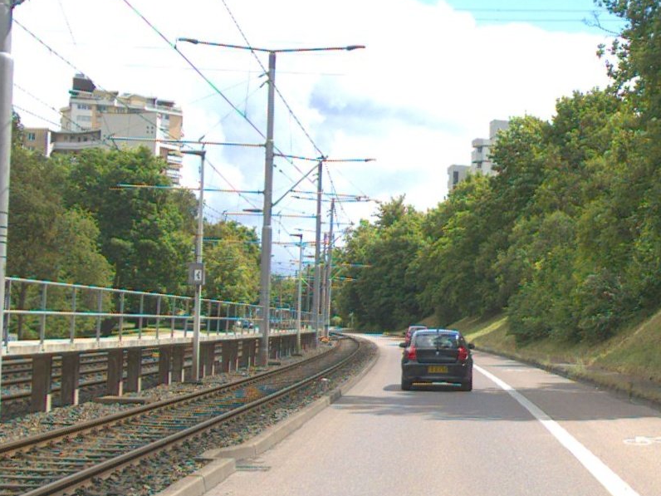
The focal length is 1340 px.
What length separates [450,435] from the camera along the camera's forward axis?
19102 millimetres

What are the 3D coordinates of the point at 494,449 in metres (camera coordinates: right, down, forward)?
(2.09, 2.46, 17.06)

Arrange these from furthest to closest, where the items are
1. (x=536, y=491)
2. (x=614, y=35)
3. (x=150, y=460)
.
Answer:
(x=614, y=35), (x=150, y=460), (x=536, y=491)

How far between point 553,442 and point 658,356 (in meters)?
21.2

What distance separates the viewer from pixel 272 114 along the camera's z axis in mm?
48655

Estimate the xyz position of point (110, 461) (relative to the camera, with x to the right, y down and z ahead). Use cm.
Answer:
(-247, 231, 1548)

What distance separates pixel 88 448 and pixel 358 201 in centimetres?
3182

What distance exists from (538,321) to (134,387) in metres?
42.1

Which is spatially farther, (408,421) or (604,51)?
(604,51)

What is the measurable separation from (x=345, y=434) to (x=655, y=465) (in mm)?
5500

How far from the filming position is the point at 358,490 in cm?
1271

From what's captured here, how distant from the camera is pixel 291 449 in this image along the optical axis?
1683cm

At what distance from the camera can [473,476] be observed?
44.7ft

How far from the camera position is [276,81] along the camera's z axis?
159 ft

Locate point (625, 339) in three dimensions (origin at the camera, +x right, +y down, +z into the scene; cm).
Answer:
(1094, 321, 4891)

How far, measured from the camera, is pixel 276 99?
159 feet

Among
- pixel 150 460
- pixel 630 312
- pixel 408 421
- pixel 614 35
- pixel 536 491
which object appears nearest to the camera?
pixel 536 491

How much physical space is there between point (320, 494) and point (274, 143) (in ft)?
121

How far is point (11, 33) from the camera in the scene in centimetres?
1844

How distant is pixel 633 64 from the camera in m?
31.5

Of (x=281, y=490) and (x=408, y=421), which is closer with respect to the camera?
(x=281, y=490)

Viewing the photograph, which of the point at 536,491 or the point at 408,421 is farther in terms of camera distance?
the point at 408,421

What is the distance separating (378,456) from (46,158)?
48.3 m
